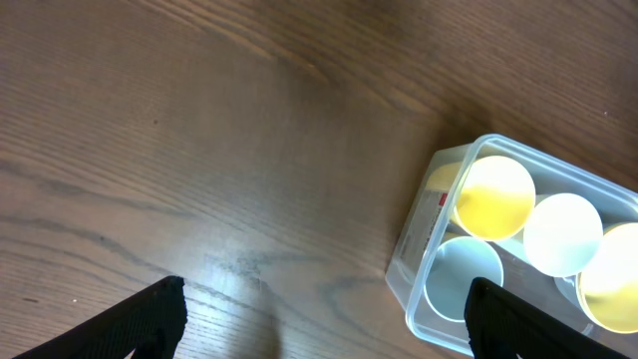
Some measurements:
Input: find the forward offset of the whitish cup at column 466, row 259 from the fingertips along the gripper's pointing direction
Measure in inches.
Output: 6.1 in
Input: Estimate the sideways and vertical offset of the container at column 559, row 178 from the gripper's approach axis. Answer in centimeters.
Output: right by 22.9 cm, down by 6.2 cm
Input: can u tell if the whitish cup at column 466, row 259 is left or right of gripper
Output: right
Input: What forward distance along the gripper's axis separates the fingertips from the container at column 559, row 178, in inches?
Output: 8.2 in
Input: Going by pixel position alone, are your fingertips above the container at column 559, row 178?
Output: no
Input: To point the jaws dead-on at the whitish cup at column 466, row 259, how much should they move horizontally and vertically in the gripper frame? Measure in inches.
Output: right by 5.1 in, down by 4.6 in
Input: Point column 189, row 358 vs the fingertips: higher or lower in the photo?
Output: lower
